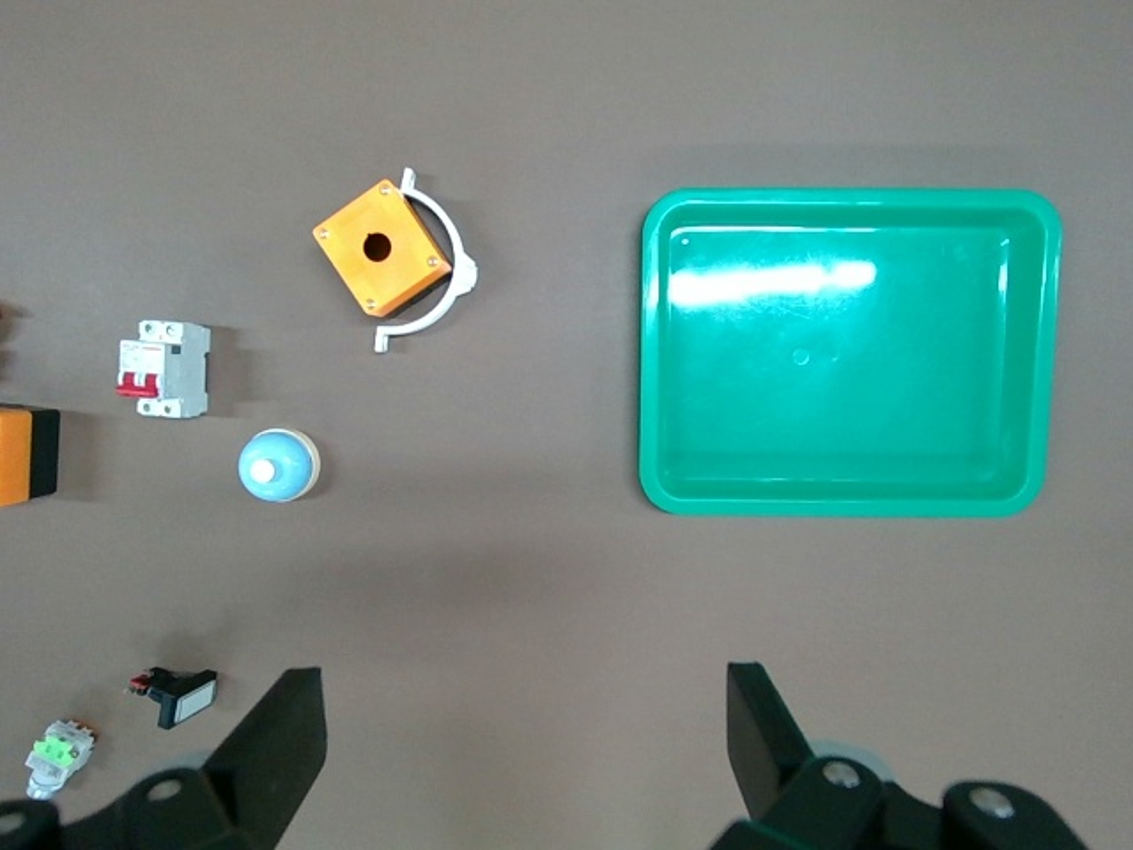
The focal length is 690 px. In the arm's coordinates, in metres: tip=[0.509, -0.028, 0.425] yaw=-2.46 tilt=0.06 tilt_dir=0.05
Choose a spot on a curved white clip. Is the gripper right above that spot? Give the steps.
Curved white clip: pixel (462, 282)
Where the gripper would land: (576, 455)
Gap right in the picture ~ -0.091 m
Gap up in the picture ~ 0.147 m
Picture right, in the arm's axes = (cos(yaw), sin(yaw)) = (cos(-2.46), sin(-2.46)) = (-0.777, -0.630)
Picture up, in the arm's axes = (-sin(yaw), cos(yaw)) = (0.630, -0.777)
Move = gap right * picture right + gap up * picture up = -0.091 * (-0.777, -0.630) + 0.147 * (0.630, -0.777) = (0.163, -0.057) m
Target = tip + move = (0.509, -0.028) + (0.163, -0.057) = (0.672, -0.085) m
Distance to move = sqrt(0.163**2 + (-0.057)**2) = 0.173 m
Lined up (within 0.02 m)? 0.173 >= 0.02, so no
